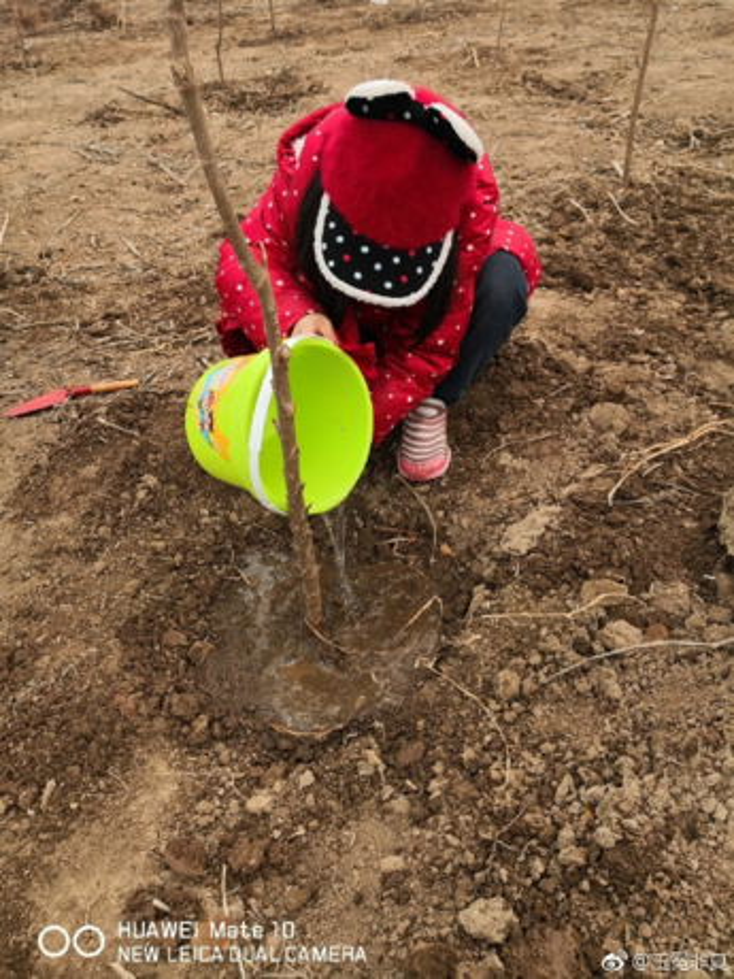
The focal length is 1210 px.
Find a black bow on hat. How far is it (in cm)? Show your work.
Location: (415, 115)
Edges: (354, 88), (484, 150)
Apparent size = √((484 − 354)² + (150 − 88)²) = 144 px
Real size ≈ 15.9 cm
Depth = focal length × real size / apparent size = 1210 × 15.9 / 144 = 133.6 cm
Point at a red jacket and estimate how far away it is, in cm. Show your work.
Location: (388, 324)
Edges: (226, 243), (532, 286)
Apparent size = √((532 − 226)² + (286 − 243)²) = 309 px
Real size ≈ 41.3 cm
Depth = focal length × real size / apparent size = 1210 × 41.3 / 309 = 161.7 cm
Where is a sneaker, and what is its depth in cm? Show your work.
Location: (424, 443)
Edges: (418, 482), (432, 399)
Apparent size = √((432 − 418)² + (482 − 399)²) = 84 px
Real size ≈ 11.8 cm
Depth = focal length × real size / apparent size = 1210 × 11.8 / 84 = 170.0 cm
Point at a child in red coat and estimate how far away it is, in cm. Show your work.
Location: (388, 258)
Edges: (349, 92), (439, 475)
Apparent size = √((439 − 349)² + (475 − 92)²) = 393 px
Real size ≈ 49.3 cm
Depth = focal length × real size / apparent size = 1210 × 49.3 / 393 = 151.8 cm
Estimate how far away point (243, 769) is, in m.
1.42
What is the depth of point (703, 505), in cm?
159.2
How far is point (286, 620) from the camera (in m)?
1.59
